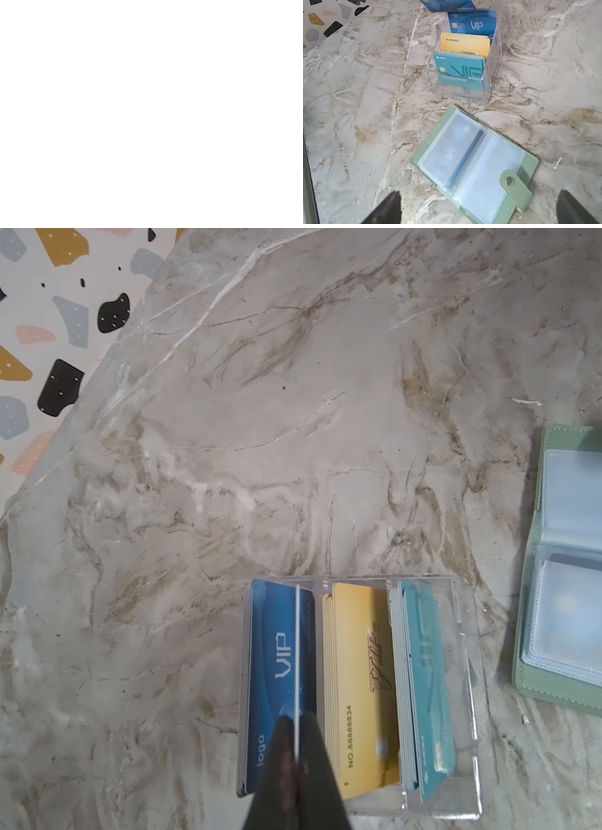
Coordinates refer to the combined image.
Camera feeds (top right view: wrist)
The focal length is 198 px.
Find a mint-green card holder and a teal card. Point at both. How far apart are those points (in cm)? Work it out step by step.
Mint-green card holder: pixel (494, 177), depth: about 25.4 cm
Teal card: pixel (460, 73), depth: about 32.5 cm
Gap across the image: about 13.9 cm
Depth gap = 32.5 - 25.4 = 7.1 cm
Total distance = sqrt(gap across the image^2 + depth gap^2) = sqrt(13.9^2 + 7.1^2) = 15.6 cm
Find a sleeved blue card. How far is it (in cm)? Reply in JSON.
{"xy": [454, 155], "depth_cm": 27.9}
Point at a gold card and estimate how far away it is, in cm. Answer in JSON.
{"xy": [465, 45], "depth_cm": 32.2}
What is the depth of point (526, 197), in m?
0.226
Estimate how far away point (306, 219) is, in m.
0.300
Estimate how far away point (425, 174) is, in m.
0.277
